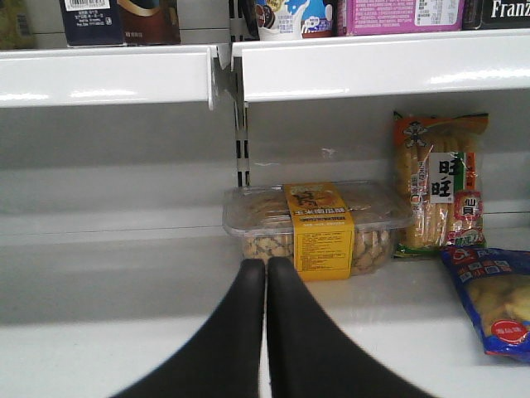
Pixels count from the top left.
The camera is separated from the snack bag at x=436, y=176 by 56.7 centimeters.
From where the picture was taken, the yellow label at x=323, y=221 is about 49.1 centimeters away.
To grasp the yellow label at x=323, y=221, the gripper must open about 7.1 centimeters.
